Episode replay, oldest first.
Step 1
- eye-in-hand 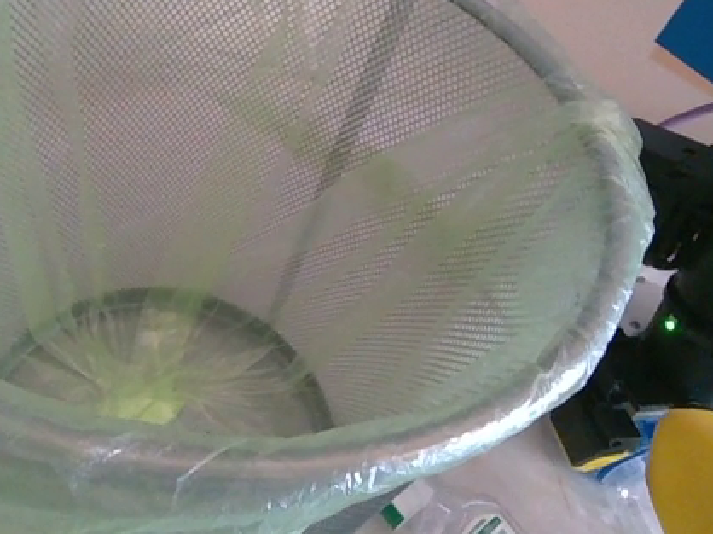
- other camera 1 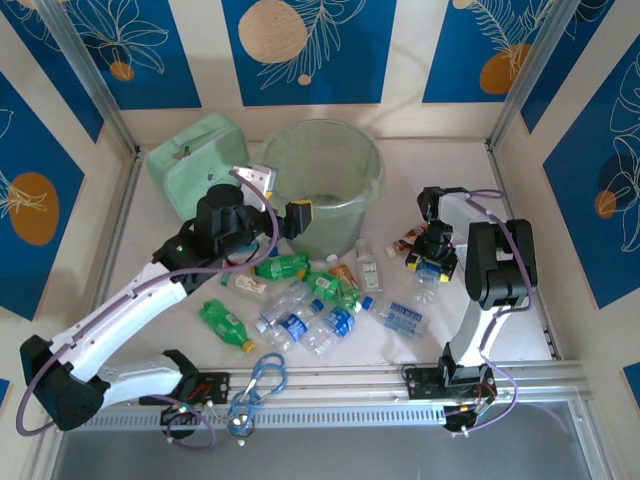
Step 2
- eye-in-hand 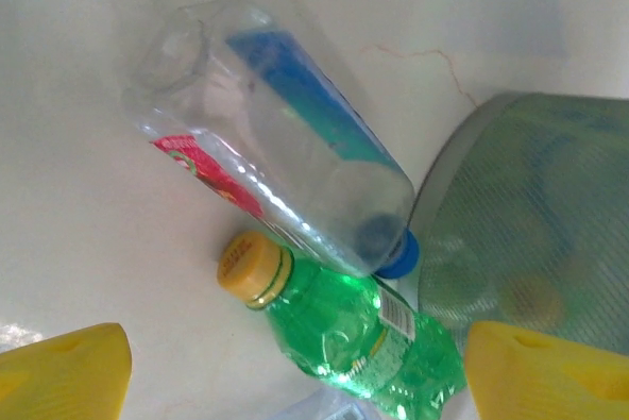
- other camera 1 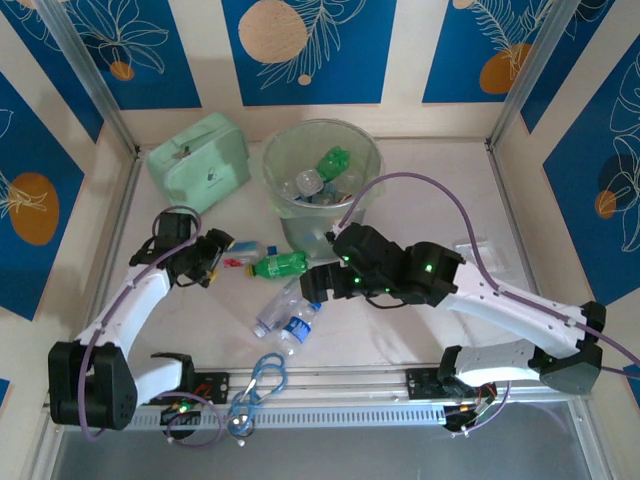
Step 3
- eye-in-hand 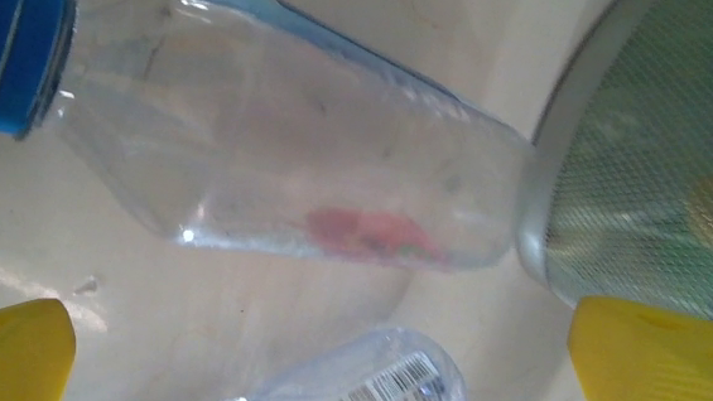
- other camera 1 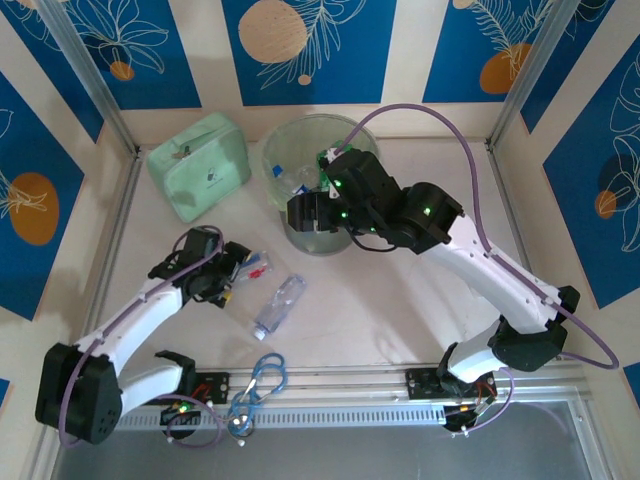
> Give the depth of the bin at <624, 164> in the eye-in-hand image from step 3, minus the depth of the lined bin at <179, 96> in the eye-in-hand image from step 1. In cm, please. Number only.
-15.4
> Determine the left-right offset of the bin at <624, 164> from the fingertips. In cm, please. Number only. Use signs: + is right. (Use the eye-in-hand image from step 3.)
12.7
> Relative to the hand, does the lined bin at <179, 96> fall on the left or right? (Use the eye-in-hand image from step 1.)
left
